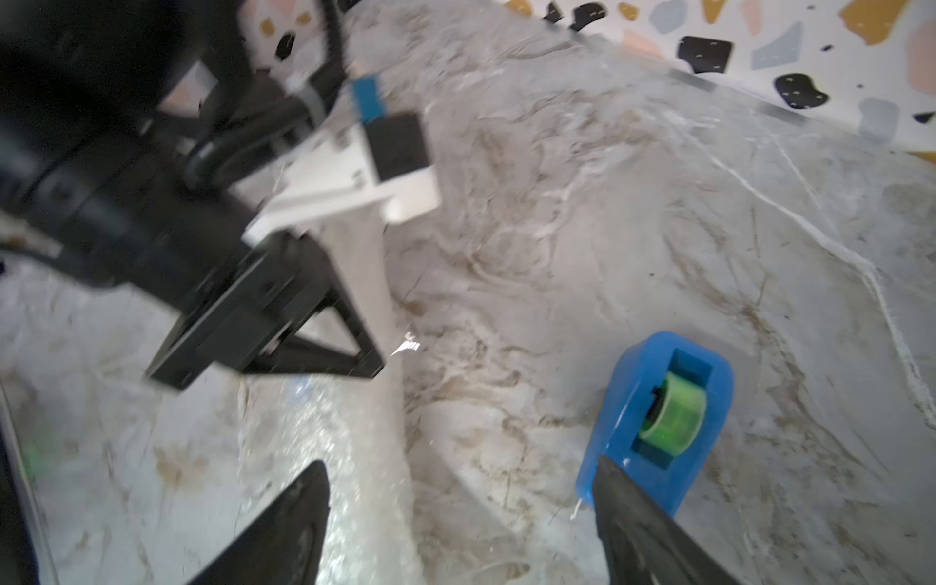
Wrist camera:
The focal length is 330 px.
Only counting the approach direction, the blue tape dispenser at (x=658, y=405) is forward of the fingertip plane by 0.089 m.
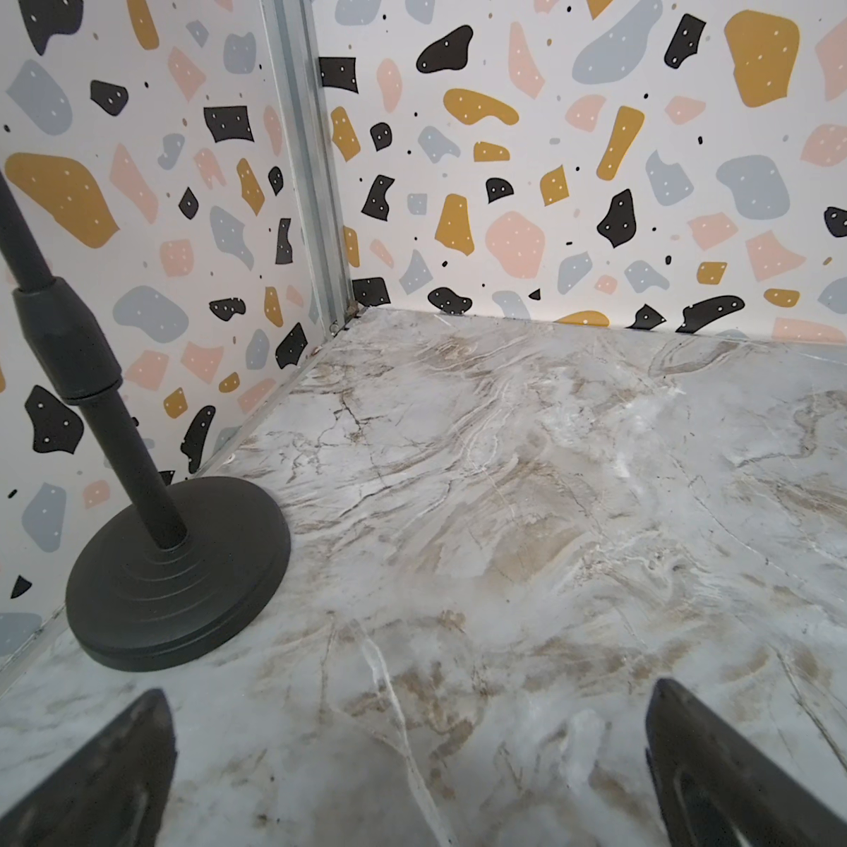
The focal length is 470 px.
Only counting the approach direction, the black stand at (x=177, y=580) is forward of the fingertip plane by 0.119 m.
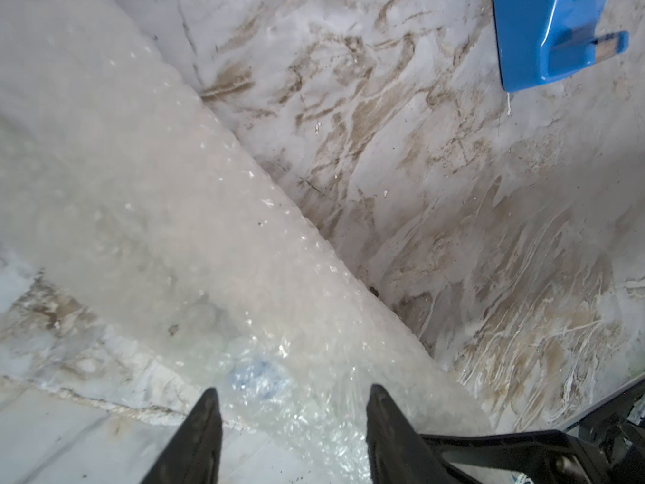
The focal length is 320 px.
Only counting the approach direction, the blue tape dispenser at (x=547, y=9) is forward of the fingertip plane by 0.145 m.
